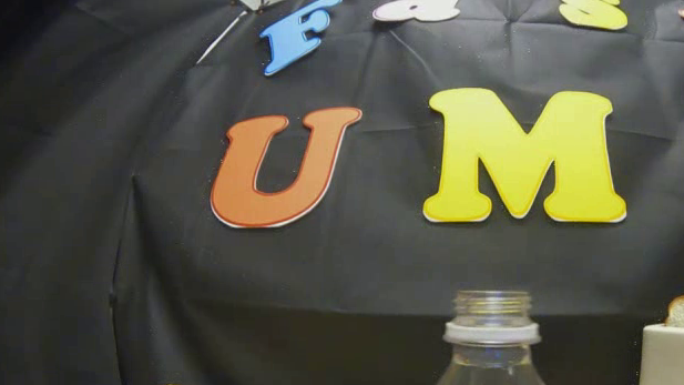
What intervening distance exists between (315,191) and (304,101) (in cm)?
25.4

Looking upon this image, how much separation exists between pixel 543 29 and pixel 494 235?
1.874ft

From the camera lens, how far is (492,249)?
463mm

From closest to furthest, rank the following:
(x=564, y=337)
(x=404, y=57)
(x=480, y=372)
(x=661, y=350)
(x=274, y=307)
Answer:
(x=480, y=372) → (x=661, y=350) → (x=564, y=337) → (x=274, y=307) → (x=404, y=57)

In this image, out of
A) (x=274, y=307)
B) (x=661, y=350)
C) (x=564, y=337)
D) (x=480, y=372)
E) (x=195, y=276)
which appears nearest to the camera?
(x=480, y=372)

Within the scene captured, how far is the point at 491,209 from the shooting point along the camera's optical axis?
49.1 centimetres

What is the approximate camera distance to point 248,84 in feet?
2.71

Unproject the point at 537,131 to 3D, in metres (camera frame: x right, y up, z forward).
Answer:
(0.307, 0.130, 0.520)

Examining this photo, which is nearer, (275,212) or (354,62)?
(275,212)

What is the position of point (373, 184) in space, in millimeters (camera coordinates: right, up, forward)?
(49, 14, 576)

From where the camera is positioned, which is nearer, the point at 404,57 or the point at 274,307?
the point at 274,307

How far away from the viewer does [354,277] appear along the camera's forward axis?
512 millimetres

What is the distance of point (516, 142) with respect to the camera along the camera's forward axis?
0.52 metres

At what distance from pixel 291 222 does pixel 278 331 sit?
0.20 meters

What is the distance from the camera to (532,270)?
43.0cm

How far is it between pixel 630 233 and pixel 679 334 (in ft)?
0.67

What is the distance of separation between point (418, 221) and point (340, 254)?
13.1cm

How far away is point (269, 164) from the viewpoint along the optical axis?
0.67m

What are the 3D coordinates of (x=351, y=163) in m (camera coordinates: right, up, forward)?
(0.015, 0.055, 0.610)

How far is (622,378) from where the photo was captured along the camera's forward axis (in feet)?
1.07

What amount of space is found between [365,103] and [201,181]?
1.200 feet

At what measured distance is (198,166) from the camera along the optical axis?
0.73 metres
